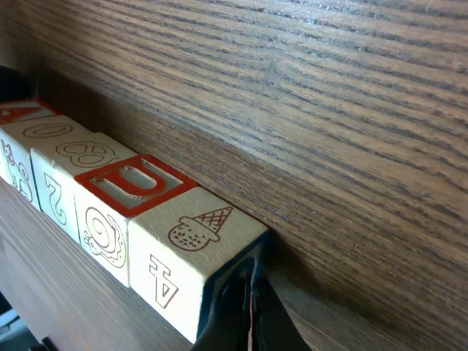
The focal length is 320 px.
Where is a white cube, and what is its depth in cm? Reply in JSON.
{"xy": [65, 157], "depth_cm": 11.3}
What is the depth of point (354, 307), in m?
0.088
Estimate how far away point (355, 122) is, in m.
0.072
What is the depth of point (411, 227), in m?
0.072
